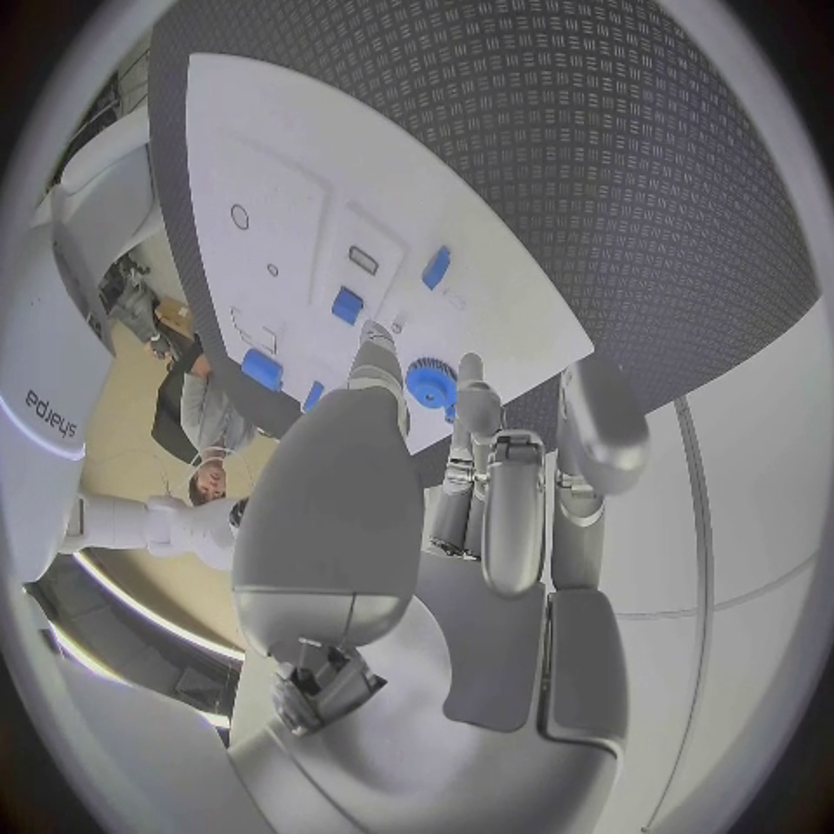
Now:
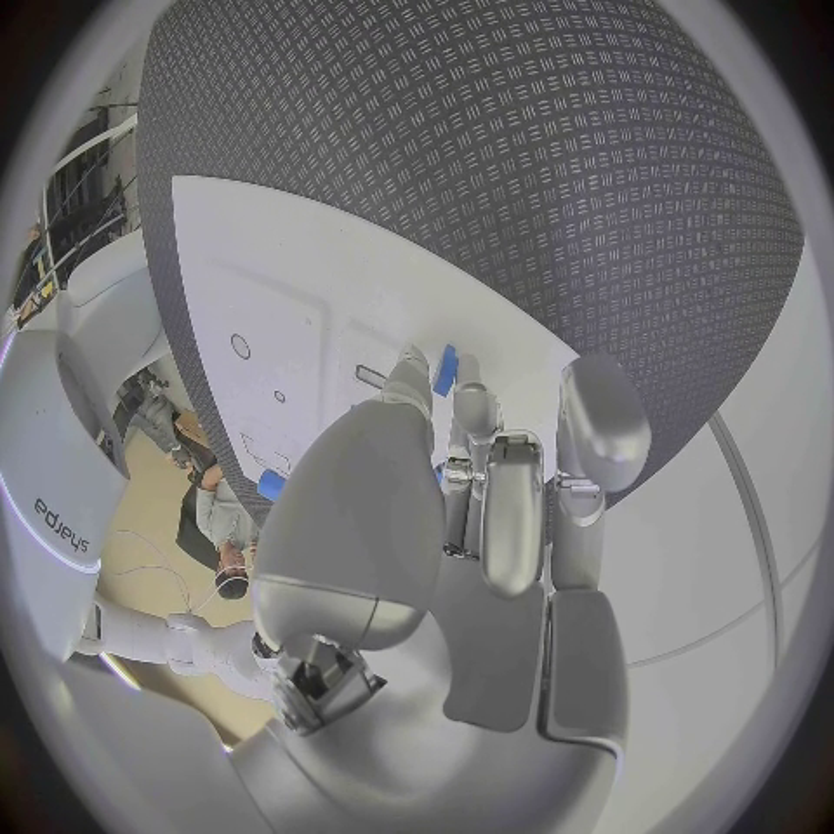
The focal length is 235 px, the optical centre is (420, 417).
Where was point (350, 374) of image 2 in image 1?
[343, 253]
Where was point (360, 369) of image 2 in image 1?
[353, 250]
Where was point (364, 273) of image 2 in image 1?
[368, 161]
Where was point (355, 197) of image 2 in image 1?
[371, 90]
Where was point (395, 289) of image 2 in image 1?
[395, 180]
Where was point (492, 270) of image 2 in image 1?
[488, 184]
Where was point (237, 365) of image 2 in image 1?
[234, 236]
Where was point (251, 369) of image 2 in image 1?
[247, 240]
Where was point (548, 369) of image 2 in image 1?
[526, 288]
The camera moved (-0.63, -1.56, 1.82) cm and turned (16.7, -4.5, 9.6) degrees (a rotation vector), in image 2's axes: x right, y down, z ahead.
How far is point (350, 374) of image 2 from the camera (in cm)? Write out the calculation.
Match in image 1: (343, 253)
Lens distortion: too large to triangulate
Depth ≈ 16.3 cm
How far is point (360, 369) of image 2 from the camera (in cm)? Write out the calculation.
Match in image 1: (353, 250)
Lens distortion: too large to triangulate
Depth ≈ 15.9 cm
